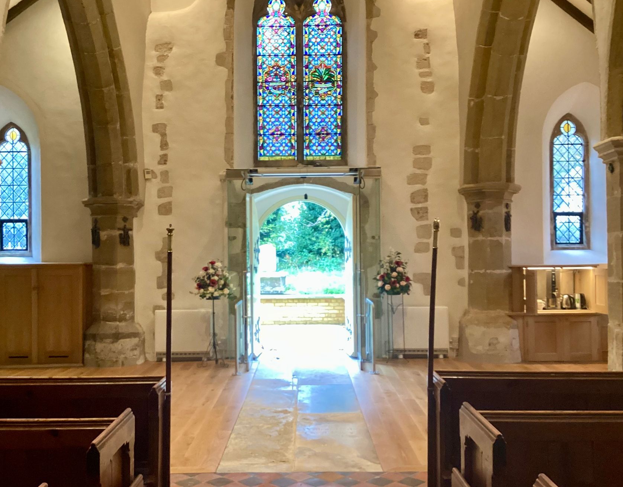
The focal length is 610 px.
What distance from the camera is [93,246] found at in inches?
296

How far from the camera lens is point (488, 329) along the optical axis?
7.41 meters

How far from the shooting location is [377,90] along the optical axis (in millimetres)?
8002

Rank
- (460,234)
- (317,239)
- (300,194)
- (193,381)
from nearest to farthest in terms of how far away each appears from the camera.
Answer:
1. (193,381)
2. (460,234)
3. (300,194)
4. (317,239)

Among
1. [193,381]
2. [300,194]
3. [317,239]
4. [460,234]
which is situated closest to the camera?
[193,381]

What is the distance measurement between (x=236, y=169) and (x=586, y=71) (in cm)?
482

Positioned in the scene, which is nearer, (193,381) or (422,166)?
(193,381)

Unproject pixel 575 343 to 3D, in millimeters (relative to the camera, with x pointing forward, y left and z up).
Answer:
(7557, -3255, -1236)

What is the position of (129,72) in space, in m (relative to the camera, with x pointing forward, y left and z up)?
(7.32, 2.20, 2.05)

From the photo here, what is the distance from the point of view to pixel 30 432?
7.03 ft

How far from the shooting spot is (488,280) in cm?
748

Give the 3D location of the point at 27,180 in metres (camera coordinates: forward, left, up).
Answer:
(8.36, 3.91, 0.87)

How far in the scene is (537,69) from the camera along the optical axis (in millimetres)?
8204

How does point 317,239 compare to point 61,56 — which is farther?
point 317,239

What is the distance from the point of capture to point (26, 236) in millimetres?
8346

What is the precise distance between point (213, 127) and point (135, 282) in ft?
7.34

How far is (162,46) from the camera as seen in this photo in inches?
315

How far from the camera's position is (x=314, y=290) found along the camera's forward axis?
55.4ft

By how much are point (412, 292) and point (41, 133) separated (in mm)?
5313

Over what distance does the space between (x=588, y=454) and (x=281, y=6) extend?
7.89m

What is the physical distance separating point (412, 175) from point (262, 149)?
88.0 inches

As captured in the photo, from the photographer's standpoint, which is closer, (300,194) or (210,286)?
(210,286)

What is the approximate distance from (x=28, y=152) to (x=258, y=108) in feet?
10.6
